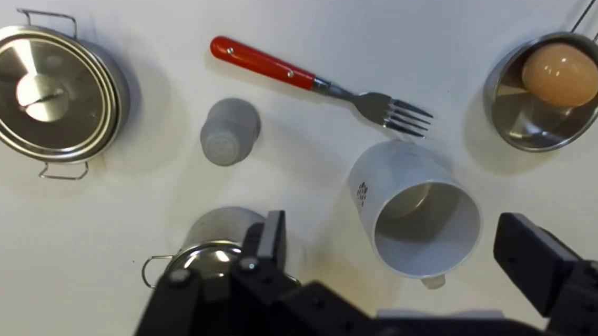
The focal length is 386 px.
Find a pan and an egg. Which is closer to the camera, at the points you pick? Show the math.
Pan: at (532, 129), depth ≈ 33.5 cm
Egg: at (561, 76), depth ≈ 29.3 cm
Comparison: 29.3 < 33.5
Closer to the camera: egg
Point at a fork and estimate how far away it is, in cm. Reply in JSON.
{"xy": [320, 85], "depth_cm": 32.0}
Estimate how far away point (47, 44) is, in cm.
27.6
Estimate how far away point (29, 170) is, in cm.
34.3
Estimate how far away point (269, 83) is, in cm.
32.5
